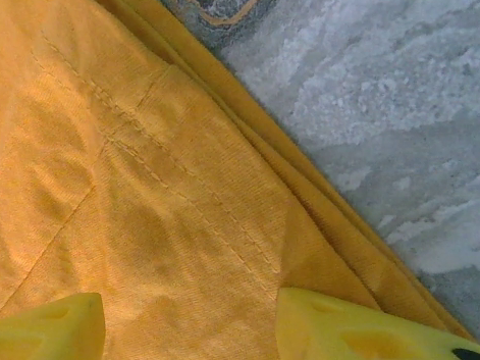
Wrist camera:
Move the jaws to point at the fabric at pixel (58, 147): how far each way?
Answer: In the wrist camera view, aligning the jaws with the fabric takes a move of 3.7 cm to the left and 2.7 cm up.
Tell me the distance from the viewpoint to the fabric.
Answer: The fabric sits 11.3 cm from the camera.
